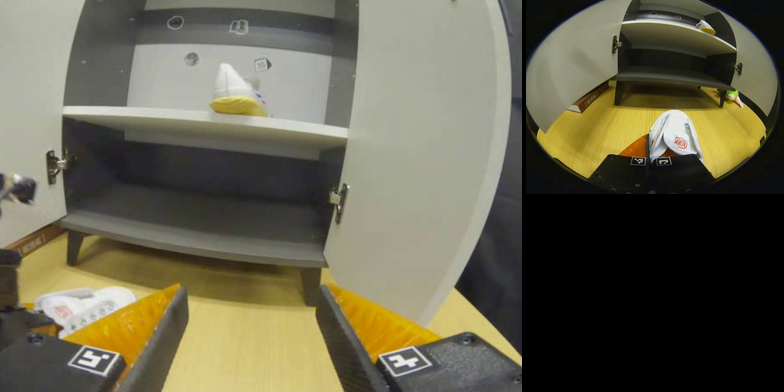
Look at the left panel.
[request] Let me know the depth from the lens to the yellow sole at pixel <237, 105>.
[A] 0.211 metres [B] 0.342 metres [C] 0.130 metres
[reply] [B] 0.342 metres
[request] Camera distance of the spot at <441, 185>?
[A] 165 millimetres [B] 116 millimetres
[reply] [A] 165 millimetres
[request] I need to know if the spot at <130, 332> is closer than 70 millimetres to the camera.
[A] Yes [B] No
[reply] [B] No
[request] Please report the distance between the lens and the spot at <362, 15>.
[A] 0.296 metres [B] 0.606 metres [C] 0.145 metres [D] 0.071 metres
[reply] [A] 0.296 metres
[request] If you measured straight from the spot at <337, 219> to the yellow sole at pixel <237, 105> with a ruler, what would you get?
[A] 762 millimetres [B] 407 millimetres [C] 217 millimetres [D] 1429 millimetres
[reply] [C] 217 millimetres
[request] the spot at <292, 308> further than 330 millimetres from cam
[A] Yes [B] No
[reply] [A] Yes
